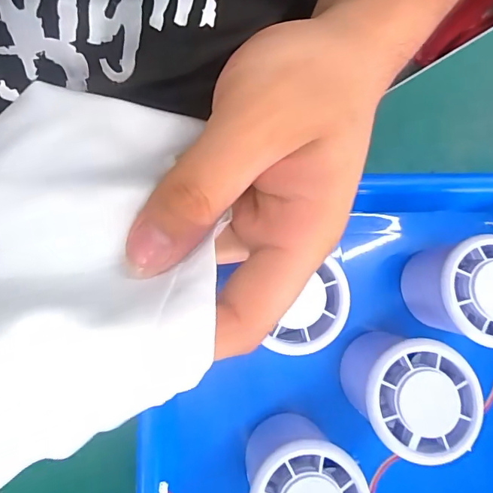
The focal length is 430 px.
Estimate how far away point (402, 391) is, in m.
0.211
